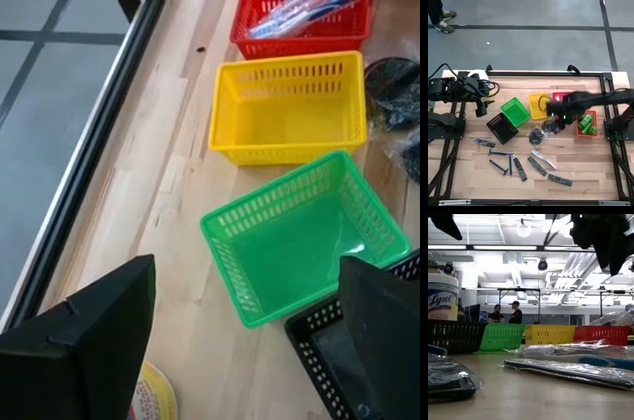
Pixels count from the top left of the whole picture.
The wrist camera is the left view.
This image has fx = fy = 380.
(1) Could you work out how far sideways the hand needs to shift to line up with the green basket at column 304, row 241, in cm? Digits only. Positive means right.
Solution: 8.1
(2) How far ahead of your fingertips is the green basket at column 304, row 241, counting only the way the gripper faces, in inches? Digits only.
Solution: 10.0
